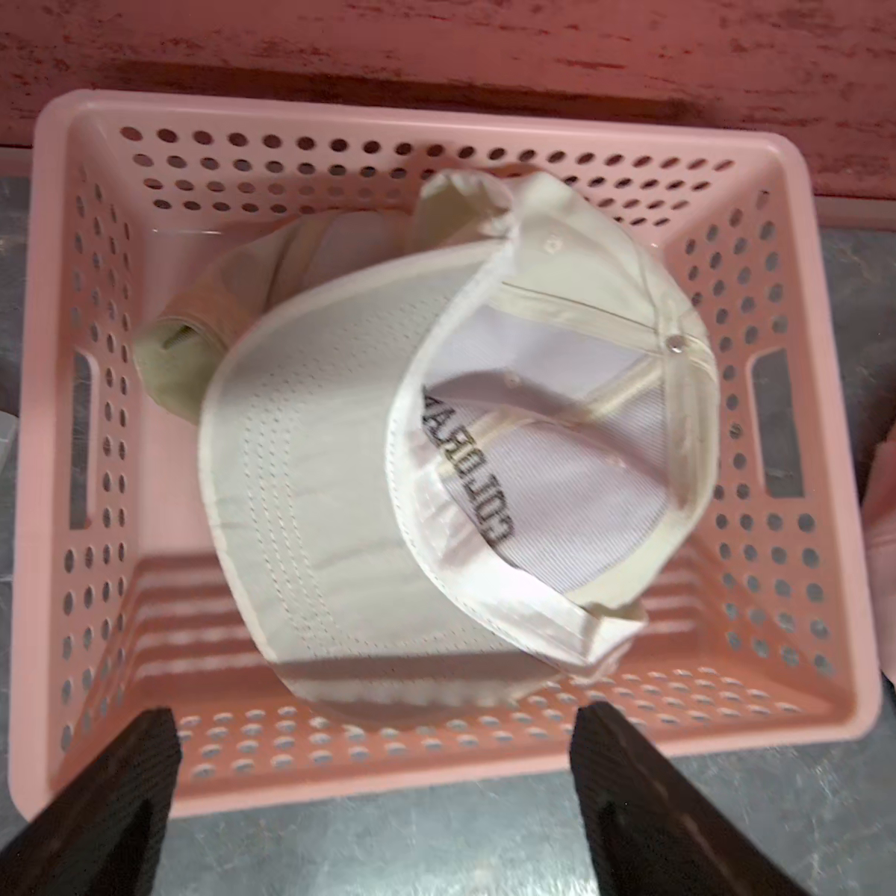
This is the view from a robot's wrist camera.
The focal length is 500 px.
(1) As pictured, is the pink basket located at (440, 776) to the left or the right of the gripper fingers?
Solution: Right
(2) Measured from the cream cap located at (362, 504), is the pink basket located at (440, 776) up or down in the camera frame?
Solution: Down
